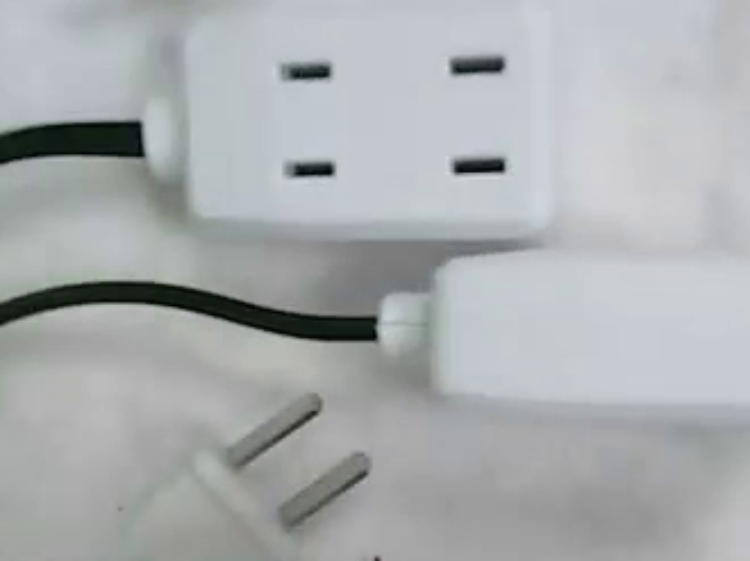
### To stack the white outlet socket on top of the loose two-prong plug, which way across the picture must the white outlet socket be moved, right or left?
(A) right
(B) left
(B)

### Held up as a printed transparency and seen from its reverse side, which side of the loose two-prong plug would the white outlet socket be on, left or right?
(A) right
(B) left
(B)

